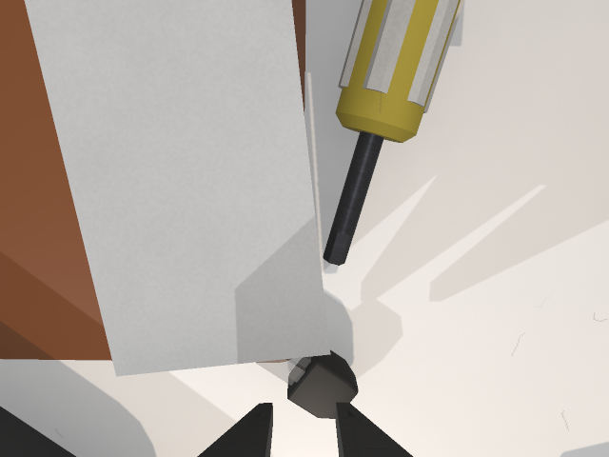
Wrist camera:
Question: How far must the fingertips go to be at the block?
A. 3.1 cm
B. 5.1 cm
C. 8.3 cm
Answer: C

Question: Along the gripper's forward direction, how far do the fingertips have left to the spot at pixel 22,433 in centimetres?
Answer: 2.1 cm

Question: Looking at this wrist-camera photo, should the end effector go up or down to be pointed right at the screwdriver?
A. up
B. down
Answer: A

Question: Hey, is the hand aimed at the spot at pixel 348,102 to within about 4.3 cm?
A. Yes
B. No
Answer: B

